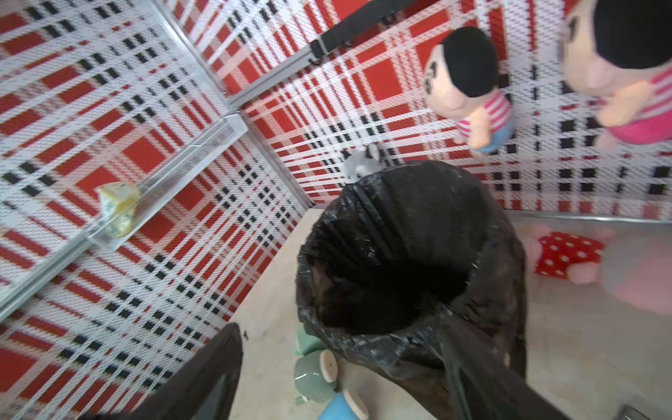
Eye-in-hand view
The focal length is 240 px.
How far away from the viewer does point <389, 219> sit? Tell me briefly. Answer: From the lens, point <389, 219> is about 15 inches away.
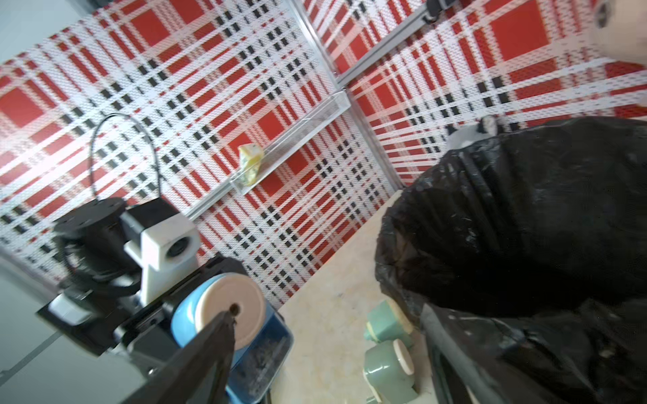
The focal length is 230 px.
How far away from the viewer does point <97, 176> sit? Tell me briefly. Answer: From the lens, point <97, 176> is about 25 inches away.
